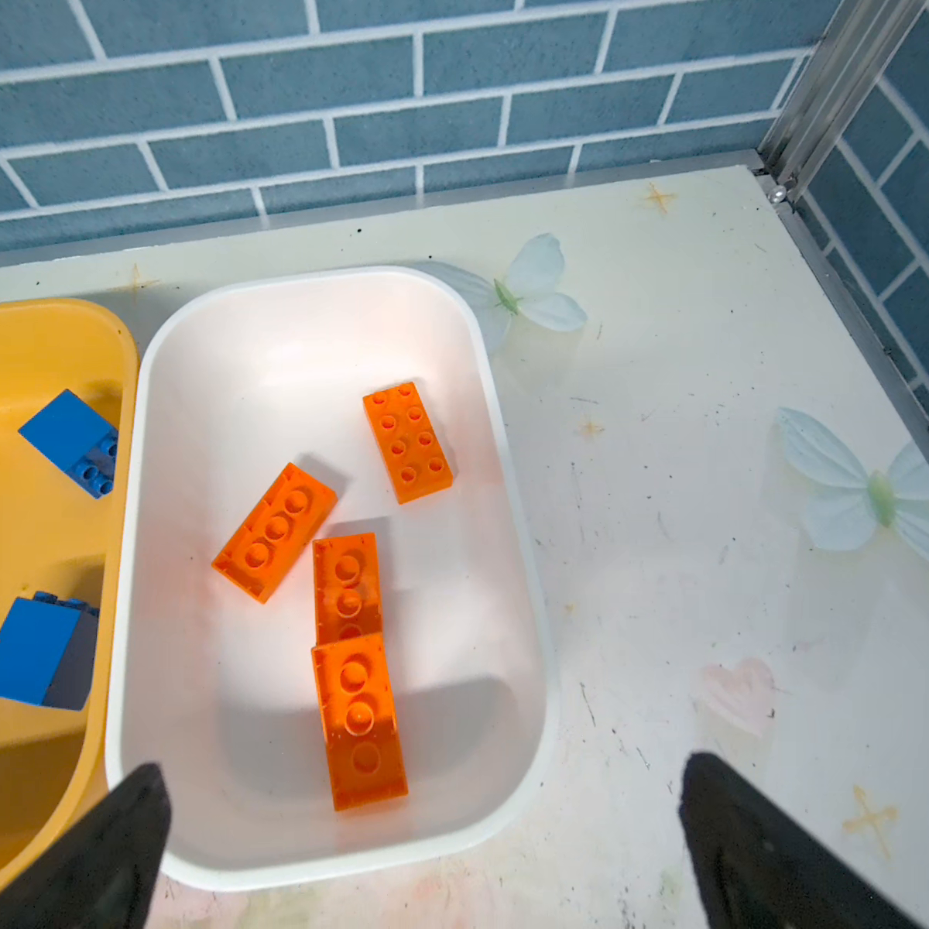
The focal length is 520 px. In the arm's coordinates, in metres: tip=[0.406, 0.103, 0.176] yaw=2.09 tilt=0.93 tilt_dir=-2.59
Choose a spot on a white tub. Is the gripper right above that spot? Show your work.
White tub: pixel (307, 322)
Going straight down, the gripper lands at: (430, 772)
Gap right in the picture ~ -0.062 m
Gap up in the picture ~ 0.208 m
Picture right, in the arm's axes = (cos(yaw), sin(yaw)) = (cos(2.09), sin(2.09)) = (-0.496, 0.868)
Picture up, in the arm's axes = (-sin(yaw), cos(yaw)) = (-0.868, -0.496)
Move = gap right * picture right + gap up * picture up = -0.062 * (-0.496, 0.868) + 0.208 * (-0.868, -0.496) = (-0.150, -0.157) m
New position = tip + move = (0.406, 0.103) + (-0.150, -0.157) = (0.256, -0.054) m
Length of the move = sqrt((-0.150)**2 + (-0.157)**2) = 0.217 m
Lined up (within 0.02 m)? 0.217 >= 0.02, so no
